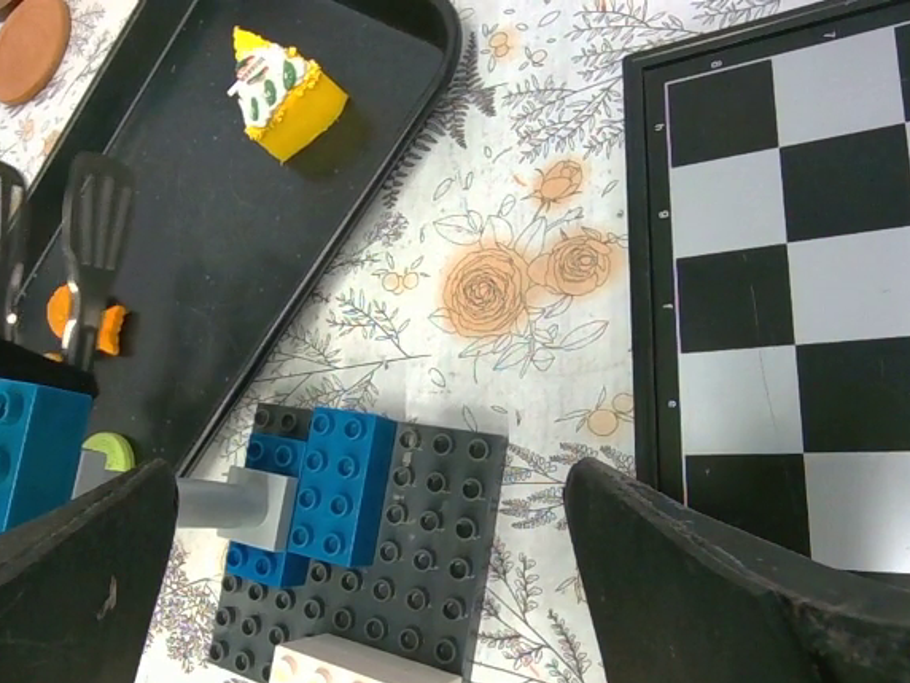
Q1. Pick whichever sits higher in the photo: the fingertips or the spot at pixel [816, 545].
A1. The fingertips.

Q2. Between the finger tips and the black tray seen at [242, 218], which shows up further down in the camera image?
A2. The finger tips.

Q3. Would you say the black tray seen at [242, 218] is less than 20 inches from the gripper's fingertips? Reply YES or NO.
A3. YES.

